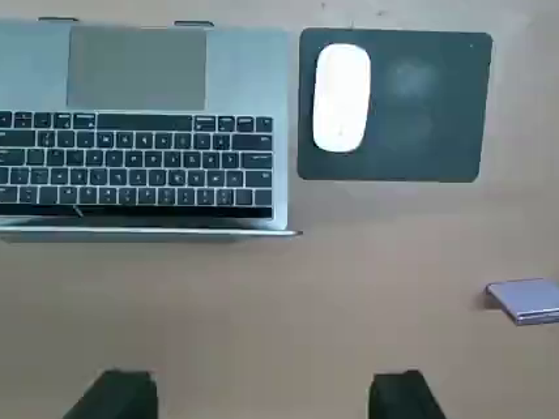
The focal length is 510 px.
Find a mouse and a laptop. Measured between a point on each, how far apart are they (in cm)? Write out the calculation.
Mouse: at (342, 99), depth ≈ 53.0 cm
Laptop: at (136, 127), depth ≈ 49.8 cm
Offset across the image ≈ 20.9 cm
Depth offset = 53.0 - 49.8 = 3.2 cm
Distance = sqrt(offset across the image^2 + depth offset^2) = sqrt(20.9^2 + 3.2^2) = 21.1 cm
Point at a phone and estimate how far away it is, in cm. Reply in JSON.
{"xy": [534, 299], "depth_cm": 56.2}
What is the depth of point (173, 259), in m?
0.596
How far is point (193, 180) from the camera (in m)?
0.496
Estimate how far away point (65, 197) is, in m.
0.489
